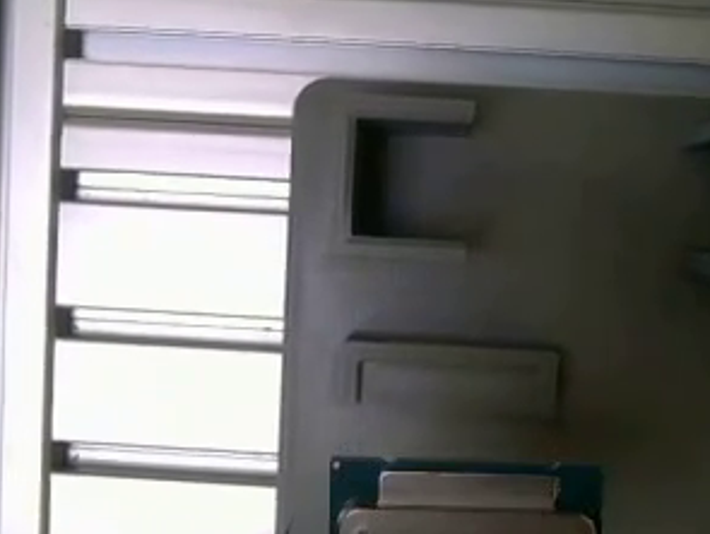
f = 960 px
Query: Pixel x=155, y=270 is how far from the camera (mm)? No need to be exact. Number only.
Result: 275
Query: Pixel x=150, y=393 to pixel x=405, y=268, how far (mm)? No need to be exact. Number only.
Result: 83
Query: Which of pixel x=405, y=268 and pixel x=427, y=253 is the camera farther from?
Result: pixel x=405, y=268
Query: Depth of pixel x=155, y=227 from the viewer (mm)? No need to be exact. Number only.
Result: 275
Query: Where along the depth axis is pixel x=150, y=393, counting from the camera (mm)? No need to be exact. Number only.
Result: 277
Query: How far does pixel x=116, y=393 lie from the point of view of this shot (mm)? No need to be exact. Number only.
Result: 278
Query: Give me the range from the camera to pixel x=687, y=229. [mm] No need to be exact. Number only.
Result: 260
